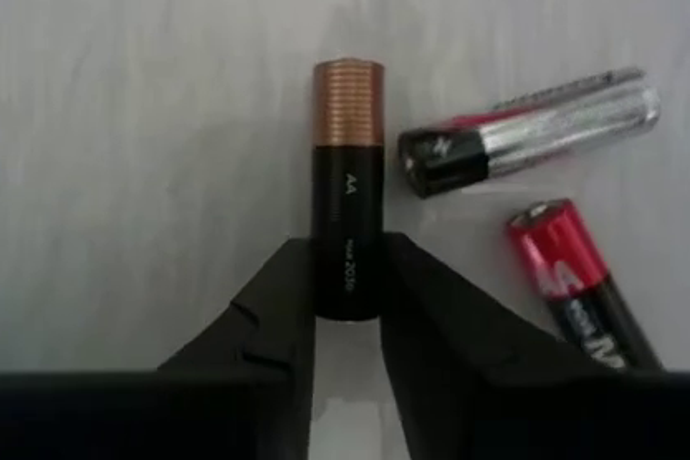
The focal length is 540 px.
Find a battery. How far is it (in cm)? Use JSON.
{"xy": [548, 235], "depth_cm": 10.0}
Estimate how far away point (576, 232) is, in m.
0.100
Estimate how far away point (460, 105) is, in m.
0.114
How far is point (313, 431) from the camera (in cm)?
10.8
